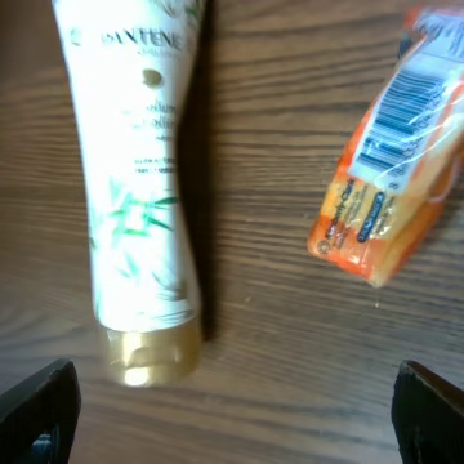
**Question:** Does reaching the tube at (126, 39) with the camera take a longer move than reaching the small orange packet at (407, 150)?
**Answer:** Yes.

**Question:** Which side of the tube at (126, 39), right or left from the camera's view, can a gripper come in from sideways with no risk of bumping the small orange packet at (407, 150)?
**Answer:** Left.

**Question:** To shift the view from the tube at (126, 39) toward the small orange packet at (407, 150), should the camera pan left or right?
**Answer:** Right.

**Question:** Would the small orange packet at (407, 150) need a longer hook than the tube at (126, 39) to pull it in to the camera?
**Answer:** No.

